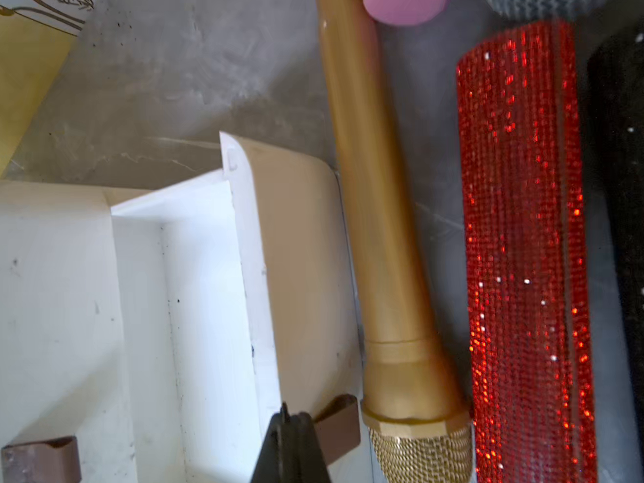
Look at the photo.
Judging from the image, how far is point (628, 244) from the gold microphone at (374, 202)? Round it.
Approx. 3 in.
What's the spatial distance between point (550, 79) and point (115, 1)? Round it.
Approx. 15 in.
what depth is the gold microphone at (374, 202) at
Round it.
Approx. 6 in.
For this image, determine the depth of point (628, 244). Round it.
Approx. 5 in.
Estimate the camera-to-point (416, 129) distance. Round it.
Approx. 7 in.
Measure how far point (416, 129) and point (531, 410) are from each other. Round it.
Approx. 5 in.
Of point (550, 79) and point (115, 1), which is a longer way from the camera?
Point (115, 1).
